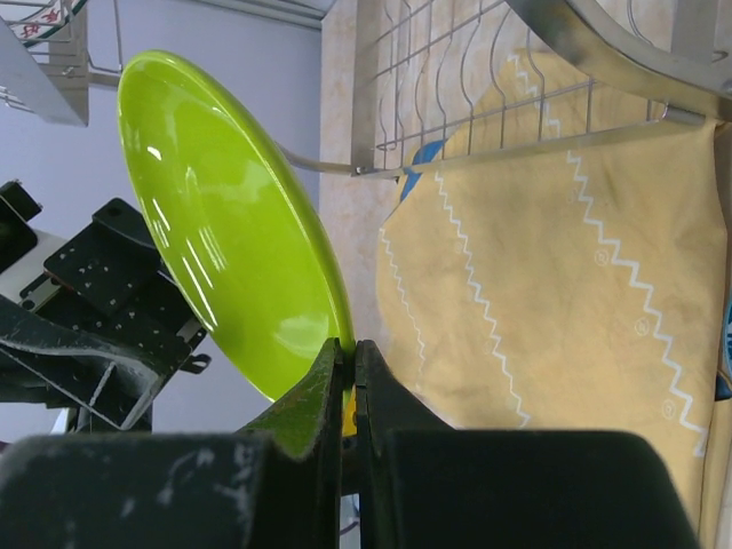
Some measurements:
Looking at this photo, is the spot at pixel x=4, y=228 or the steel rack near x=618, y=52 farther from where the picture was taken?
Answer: the spot at pixel x=4, y=228
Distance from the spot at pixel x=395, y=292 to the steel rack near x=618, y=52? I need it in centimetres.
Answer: approximately 41.5 centimetres
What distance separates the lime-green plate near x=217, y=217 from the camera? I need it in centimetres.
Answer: approximately 20.2 centimetres
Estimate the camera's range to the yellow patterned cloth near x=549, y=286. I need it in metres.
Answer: approximately 0.334 metres
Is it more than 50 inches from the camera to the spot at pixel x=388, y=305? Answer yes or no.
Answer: no
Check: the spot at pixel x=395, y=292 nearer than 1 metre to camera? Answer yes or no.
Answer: yes
